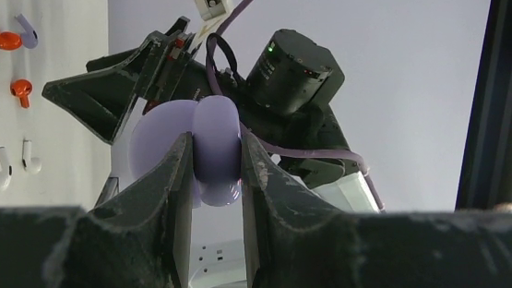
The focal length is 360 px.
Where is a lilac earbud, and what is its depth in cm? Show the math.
Pixel: (29, 37)
Endpoints: (23, 16), (32, 48)
Size in the image = sqrt((32 - 23)^2 + (48 - 16)^2) = 33 px
Actual size: about 2.9 cm
Distance = focal length * actual size / size in the image = 360 * 2.9 / 33 = 31.6 cm
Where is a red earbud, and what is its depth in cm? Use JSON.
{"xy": [20, 88], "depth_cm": 30.0}
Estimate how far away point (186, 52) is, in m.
0.304
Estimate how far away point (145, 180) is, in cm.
9.4
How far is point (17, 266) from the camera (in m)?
0.030
